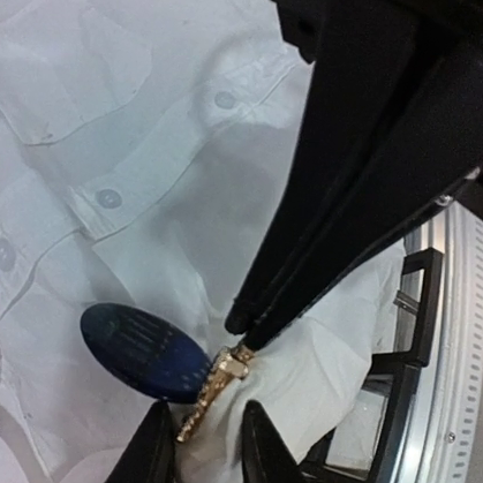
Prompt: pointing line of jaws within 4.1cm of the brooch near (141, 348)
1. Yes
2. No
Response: 1

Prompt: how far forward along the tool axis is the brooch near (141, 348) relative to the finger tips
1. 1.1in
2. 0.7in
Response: 2

